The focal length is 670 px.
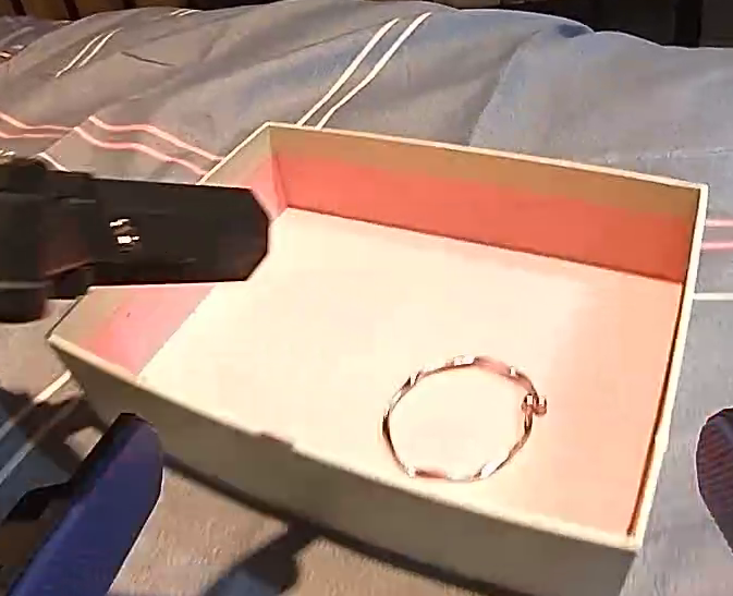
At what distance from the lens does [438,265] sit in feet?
0.94

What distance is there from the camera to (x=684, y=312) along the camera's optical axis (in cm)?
18.2

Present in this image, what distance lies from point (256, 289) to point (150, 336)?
53 mm

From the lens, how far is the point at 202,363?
0.878ft

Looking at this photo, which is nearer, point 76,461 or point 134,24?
point 76,461

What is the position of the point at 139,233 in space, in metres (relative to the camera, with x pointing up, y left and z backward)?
(0.011, 0.040, -0.113)

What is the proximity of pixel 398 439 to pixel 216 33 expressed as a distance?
0.38m

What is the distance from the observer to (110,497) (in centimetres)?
9.3

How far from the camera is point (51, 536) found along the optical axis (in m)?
0.08

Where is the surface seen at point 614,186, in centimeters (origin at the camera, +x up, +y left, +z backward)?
(4.1, -9.4, -24.1)

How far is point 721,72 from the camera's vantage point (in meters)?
0.35

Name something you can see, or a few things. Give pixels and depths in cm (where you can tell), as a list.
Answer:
- thin gold bracelet (466, 420)
- open pink-lined box (483, 174): 26.7 cm

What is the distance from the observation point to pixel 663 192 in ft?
0.76

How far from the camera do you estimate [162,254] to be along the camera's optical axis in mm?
117

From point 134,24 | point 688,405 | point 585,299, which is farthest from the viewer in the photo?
point 134,24

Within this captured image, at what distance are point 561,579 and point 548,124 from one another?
0.26 metres

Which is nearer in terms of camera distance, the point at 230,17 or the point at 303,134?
the point at 303,134

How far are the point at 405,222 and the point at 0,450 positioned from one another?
0.20 metres
